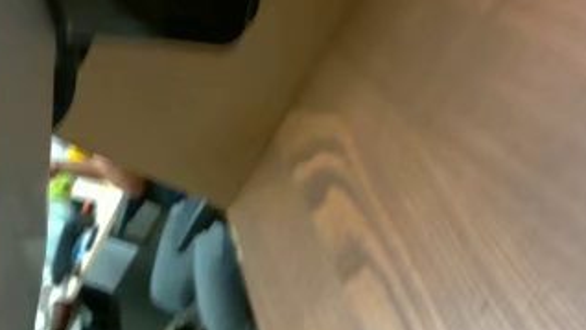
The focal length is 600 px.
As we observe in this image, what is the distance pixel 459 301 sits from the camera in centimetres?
48.5

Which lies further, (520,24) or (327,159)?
(327,159)

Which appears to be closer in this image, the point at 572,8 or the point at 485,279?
the point at 485,279

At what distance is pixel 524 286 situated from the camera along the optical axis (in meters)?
0.444

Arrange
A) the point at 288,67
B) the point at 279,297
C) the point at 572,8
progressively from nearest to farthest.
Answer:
1. the point at 572,8
2. the point at 279,297
3. the point at 288,67

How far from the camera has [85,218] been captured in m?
2.340

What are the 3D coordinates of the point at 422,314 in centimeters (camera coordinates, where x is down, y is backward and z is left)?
(12.3, -51.2, -10.4)

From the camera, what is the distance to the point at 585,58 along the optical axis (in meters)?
0.477

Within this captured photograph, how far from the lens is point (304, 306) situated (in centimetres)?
65.9

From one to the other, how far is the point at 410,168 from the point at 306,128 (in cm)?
23.8

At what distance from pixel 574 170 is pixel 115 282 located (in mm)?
2289

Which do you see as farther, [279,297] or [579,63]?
[279,297]

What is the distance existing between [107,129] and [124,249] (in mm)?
1695

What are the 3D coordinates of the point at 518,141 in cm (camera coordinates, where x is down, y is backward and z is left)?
(-1.7, -49.8, -16.9)

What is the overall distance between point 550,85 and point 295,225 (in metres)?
0.340

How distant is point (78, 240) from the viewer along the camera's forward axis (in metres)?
2.330

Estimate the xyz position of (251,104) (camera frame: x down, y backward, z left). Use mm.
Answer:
(-87, -873, 63)

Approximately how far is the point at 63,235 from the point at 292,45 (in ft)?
6.216

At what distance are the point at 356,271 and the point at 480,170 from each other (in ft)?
0.521

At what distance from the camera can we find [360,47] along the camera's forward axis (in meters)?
0.769

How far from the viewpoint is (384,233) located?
0.594 meters

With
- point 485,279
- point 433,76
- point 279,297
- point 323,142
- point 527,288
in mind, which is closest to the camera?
point 527,288

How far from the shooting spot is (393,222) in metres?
0.589
